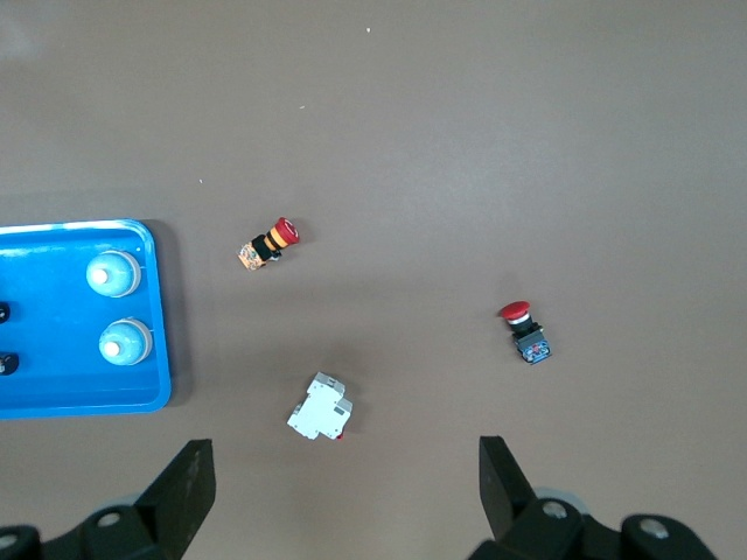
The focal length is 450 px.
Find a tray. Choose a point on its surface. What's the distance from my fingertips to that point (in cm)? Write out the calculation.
Where the fingertips would meet: at (346, 446), depth ≈ 16.4 cm
Tray: at (55, 326), depth ≈ 63.4 cm
Ahead = object depth - fingertip depth = 63.4 - 16.4 = 47.0 cm
Right of the fingertips ≈ -44.4 cm
Down from the fingertips ≈ 0.3 cm
Distance = √(ahead² + right² + down²) = √(47.0² + (-44.4)² + 0.3²) = 64.7 cm
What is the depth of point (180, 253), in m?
0.614
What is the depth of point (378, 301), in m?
0.609
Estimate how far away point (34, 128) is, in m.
0.601
